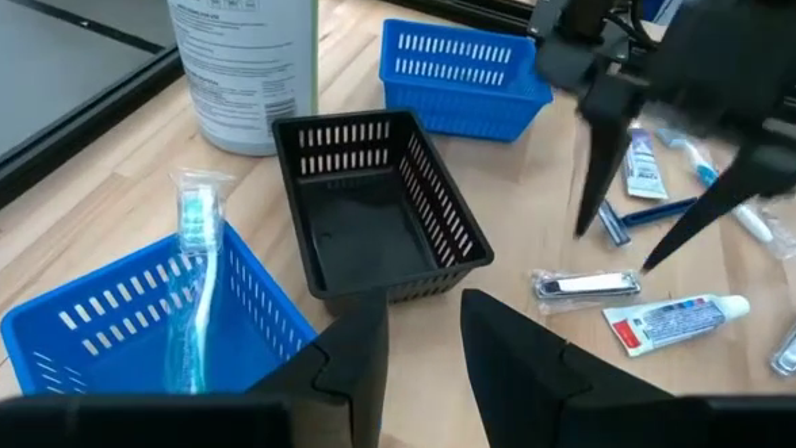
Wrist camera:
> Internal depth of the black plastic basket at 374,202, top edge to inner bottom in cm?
4.9 centimeters
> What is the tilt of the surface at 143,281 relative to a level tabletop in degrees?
81°
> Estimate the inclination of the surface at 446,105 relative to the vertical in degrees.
8°
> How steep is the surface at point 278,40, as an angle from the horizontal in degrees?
90°
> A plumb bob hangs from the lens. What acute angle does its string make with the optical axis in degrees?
41°
